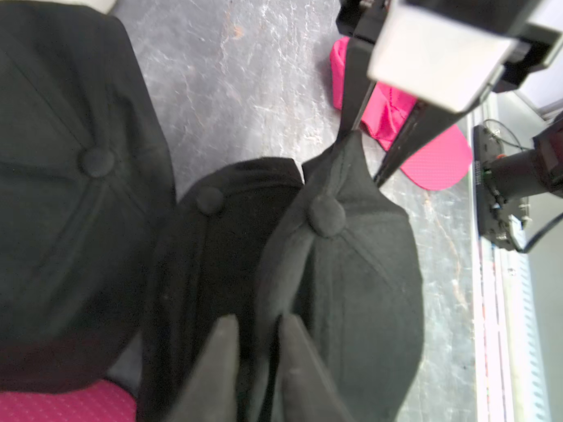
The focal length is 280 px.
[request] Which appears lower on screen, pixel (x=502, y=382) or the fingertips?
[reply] pixel (x=502, y=382)
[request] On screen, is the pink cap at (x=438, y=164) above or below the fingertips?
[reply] above
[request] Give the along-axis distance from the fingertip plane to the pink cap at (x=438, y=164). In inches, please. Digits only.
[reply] 11.2
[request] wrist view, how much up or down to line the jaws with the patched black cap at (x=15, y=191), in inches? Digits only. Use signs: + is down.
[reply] -1.1
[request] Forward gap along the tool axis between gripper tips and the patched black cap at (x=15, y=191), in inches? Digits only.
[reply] 1.6
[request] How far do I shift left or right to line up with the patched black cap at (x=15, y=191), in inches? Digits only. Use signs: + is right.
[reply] -4.0
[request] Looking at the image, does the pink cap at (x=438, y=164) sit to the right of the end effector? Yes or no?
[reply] yes
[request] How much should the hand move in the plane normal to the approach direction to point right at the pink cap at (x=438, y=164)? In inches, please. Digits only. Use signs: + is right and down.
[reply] [10.1, 2.8]
